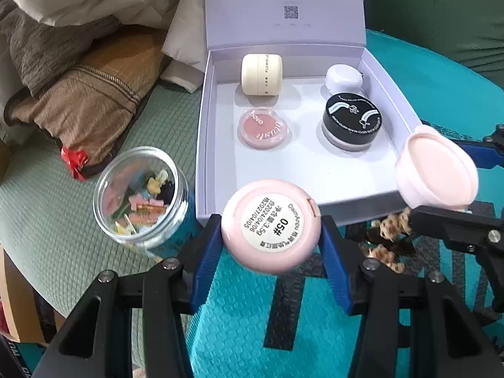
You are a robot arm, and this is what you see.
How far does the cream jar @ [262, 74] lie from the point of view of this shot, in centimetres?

24.7

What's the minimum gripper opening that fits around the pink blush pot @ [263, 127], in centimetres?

5.4

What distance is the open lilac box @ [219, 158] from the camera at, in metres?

0.232

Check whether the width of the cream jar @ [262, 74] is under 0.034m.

nope

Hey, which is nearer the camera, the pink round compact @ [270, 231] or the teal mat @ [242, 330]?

pink round compact

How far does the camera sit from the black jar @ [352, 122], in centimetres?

22.3

